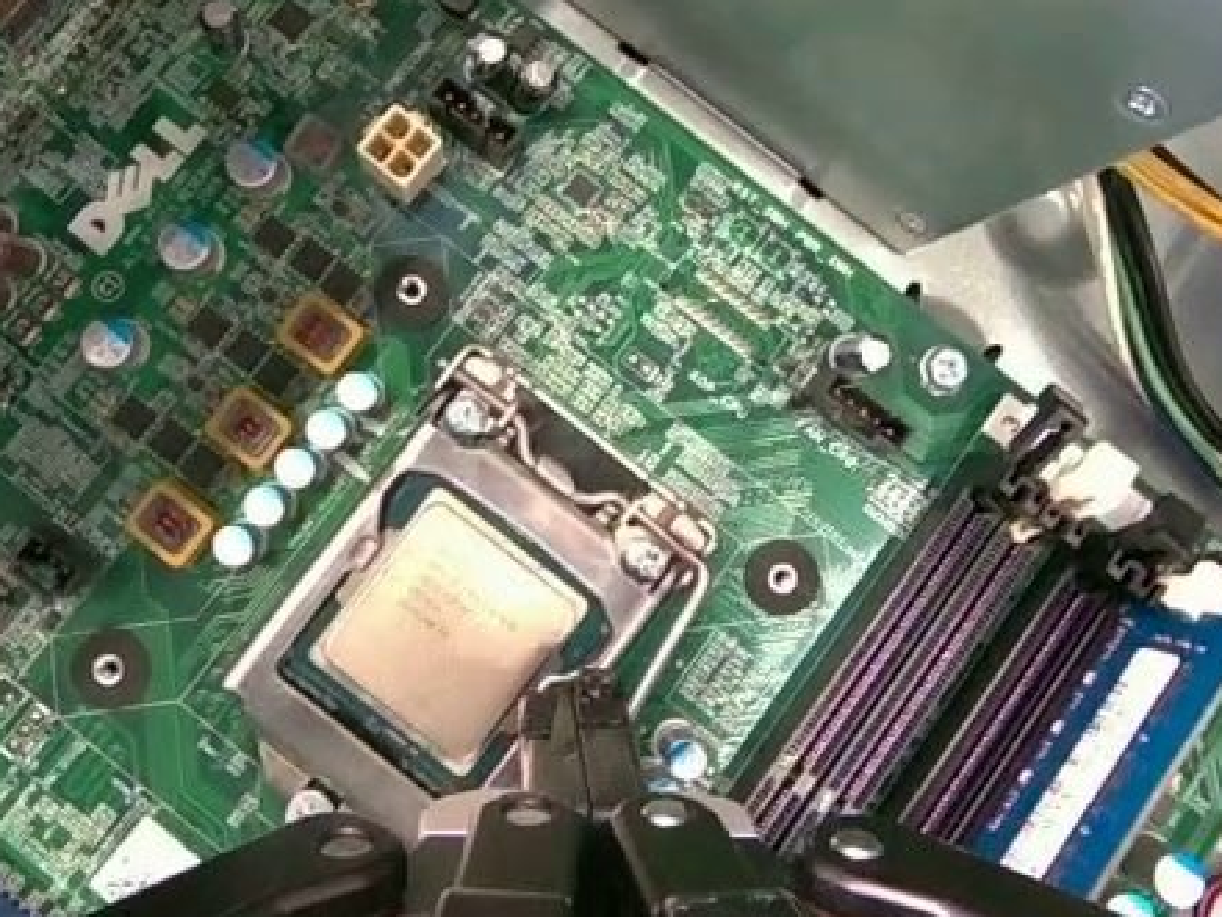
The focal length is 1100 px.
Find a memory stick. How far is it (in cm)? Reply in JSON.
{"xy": [1098, 732], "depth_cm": 15.7}
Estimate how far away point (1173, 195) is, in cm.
16.4
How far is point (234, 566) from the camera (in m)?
0.17
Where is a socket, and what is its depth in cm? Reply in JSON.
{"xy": [572, 469], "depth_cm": 17.5}
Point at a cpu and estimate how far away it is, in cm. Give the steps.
Pixel: (447, 627)
Edge pixels: (381, 710), (510, 544)
Apparent span = √((510 − 381)² + (710 − 544)²) = 210 px
Physical span ≈ 3.2 cm
Depth = focal length × physical span / apparent span = 1100 × 3.2 / 210 = 16.8 cm
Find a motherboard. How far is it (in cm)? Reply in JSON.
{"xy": [677, 275], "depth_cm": 18.2}
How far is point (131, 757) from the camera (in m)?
0.17
